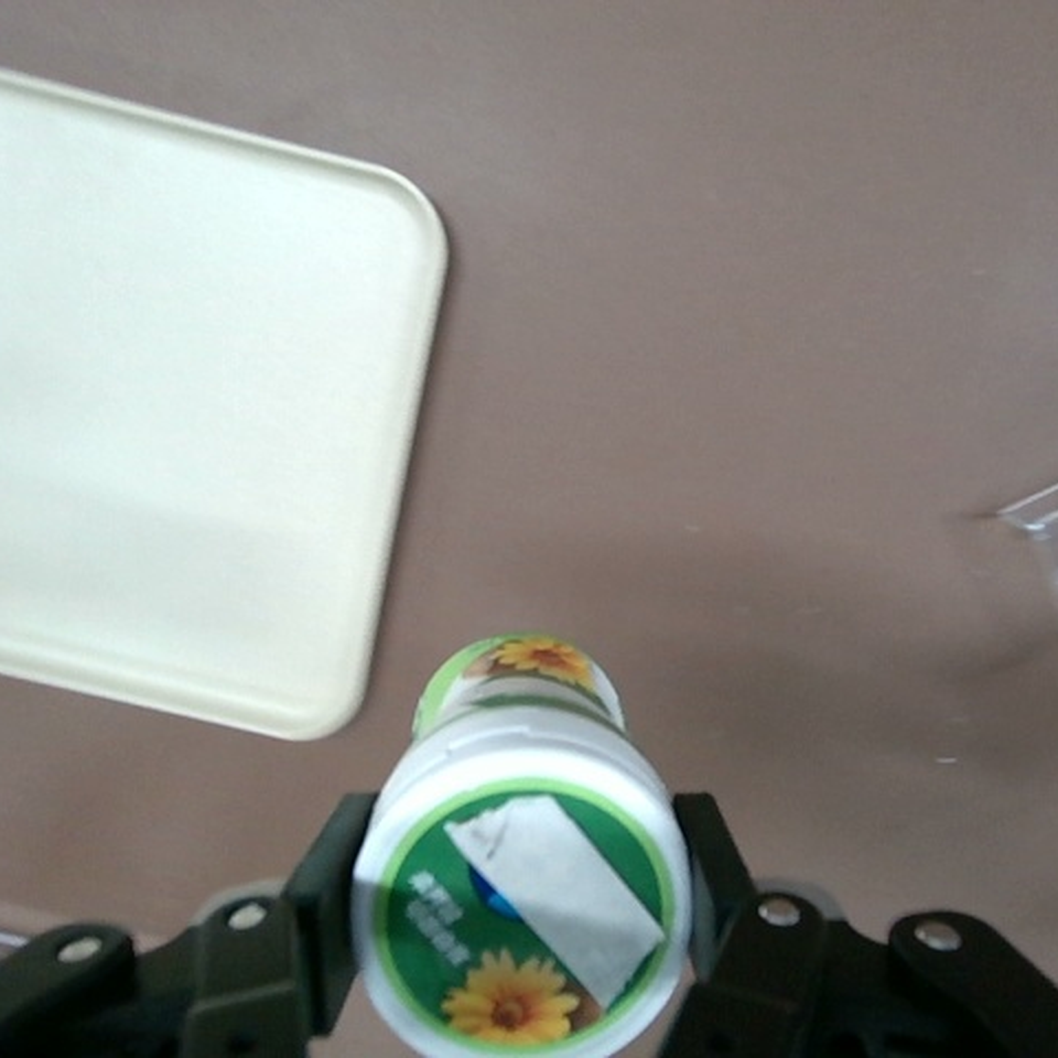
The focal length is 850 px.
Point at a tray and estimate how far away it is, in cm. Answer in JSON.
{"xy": [113, 375], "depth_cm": 38.5}
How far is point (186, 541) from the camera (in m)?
0.401
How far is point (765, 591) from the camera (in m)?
0.405
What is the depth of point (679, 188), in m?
0.366
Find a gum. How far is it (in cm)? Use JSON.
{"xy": [516, 889], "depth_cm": 13.1}
